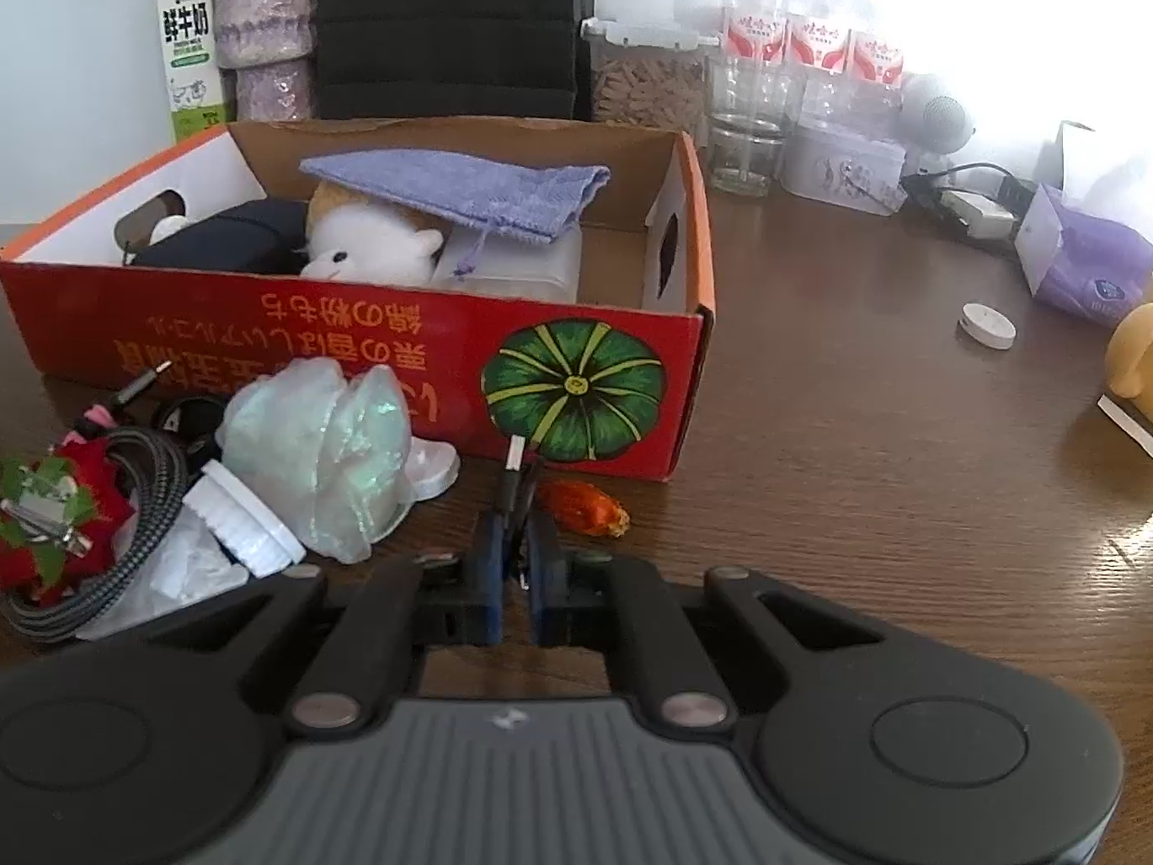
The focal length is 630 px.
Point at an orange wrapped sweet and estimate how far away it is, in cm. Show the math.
Position in the image: (587, 505)
Edges: (577, 534), (590, 483)
Apparent size = √((590 − 577)² + (534 − 483)²) = 53 px
Physical size ≈ 1.7 cm
Depth = focal length × physical size ÷ apparent size = 630 × 1.7 ÷ 53 = 20.2 cm
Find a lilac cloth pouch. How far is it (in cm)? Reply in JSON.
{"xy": [461, 187], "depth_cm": 31.3}
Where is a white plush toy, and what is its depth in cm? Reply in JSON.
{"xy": [376, 254], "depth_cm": 26.9}
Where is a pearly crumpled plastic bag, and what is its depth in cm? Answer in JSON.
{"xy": [326, 445], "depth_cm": 16.6}
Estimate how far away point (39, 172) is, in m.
0.846
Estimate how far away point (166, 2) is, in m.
0.534
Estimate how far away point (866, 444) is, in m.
0.235
